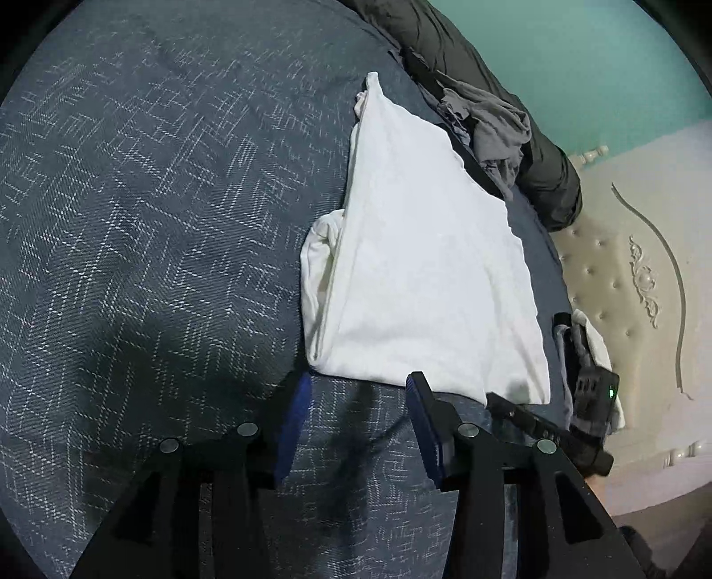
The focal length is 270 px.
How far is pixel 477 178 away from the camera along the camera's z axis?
415mm

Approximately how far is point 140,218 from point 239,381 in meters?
0.078

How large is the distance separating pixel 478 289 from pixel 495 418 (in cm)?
15.1

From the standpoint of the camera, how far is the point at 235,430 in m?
0.074

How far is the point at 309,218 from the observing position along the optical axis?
144 mm

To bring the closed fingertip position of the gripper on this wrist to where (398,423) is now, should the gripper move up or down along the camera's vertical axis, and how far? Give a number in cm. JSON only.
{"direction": "down", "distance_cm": 3.6}

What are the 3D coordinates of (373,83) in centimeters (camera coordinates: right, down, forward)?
(2.0, -25.8, 24.3)

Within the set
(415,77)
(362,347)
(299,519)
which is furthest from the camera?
(415,77)

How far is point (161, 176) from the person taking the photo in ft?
0.289

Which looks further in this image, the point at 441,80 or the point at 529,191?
the point at 529,191

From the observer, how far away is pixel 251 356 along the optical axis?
10.6 centimetres

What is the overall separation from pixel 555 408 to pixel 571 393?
138 millimetres

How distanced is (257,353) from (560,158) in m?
1.293

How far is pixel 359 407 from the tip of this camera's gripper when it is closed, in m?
0.020

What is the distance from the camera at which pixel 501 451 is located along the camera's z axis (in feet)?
0.215

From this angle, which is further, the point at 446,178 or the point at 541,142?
the point at 541,142

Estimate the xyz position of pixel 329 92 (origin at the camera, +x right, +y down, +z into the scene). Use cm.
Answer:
(-2.4, -19.4, 19.5)

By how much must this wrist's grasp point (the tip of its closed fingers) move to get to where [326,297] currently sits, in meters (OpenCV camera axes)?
(-0.014, -0.039, 0.001)

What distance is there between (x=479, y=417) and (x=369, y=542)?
0.558ft

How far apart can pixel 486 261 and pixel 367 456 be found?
277mm

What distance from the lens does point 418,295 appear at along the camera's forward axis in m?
0.186

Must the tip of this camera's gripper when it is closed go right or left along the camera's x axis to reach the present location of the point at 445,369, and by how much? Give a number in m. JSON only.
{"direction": "right", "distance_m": 0.066}

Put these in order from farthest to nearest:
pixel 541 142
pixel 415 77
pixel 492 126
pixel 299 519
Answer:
pixel 541 142 → pixel 492 126 → pixel 415 77 → pixel 299 519

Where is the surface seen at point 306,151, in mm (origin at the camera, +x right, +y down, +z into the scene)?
(-32, -99, 155)

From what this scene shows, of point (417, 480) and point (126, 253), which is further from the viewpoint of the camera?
point (417, 480)

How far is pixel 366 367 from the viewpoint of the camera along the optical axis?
14.2 centimetres

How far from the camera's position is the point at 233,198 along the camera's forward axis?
4.45 inches
